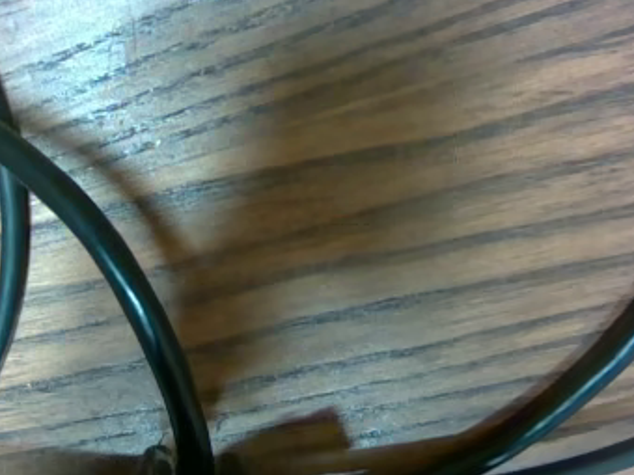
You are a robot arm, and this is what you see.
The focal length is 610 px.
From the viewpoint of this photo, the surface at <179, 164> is 0.10 m away.
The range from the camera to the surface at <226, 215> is 0.10 m.
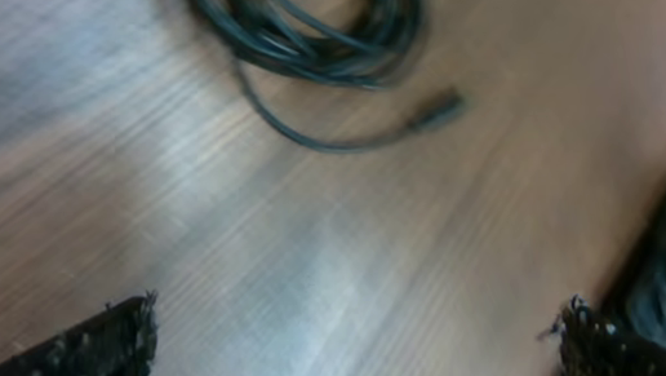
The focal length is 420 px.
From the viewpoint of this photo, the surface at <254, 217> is 0.21 m away.
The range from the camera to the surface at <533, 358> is 0.32 m.
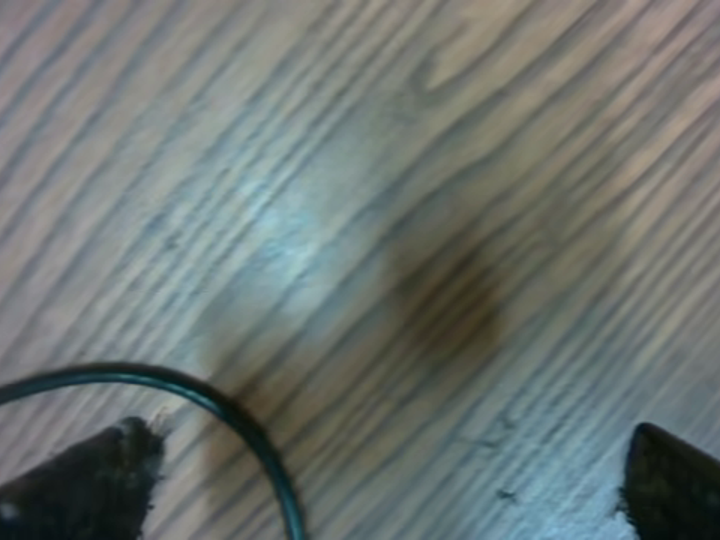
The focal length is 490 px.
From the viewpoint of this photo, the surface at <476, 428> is 0.14 m away.
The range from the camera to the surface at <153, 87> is 0.14 m.
